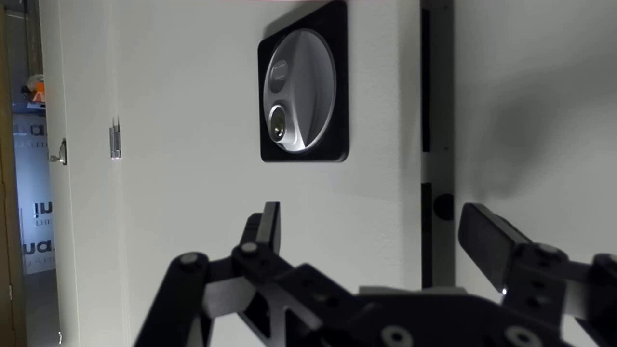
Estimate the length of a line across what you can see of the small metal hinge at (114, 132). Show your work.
Physical size ≈ 8.3 cm
Edges: (114, 118), (116, 159)
Size in the image = √((116 - 114)² + (159 - 118)²) = 41 px
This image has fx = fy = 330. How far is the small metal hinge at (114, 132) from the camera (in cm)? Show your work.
Depth = focal length · physical size / size in the image = 330 · 8.3 / 41 = 66.8 cm
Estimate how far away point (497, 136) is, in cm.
16.5
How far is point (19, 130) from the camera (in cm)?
227.7
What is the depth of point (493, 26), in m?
0.160
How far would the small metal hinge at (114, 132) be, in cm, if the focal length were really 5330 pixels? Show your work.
Depth = focal length · physical size / size in the image = 5330 · 8.3 / 41 = 1079.0 cm
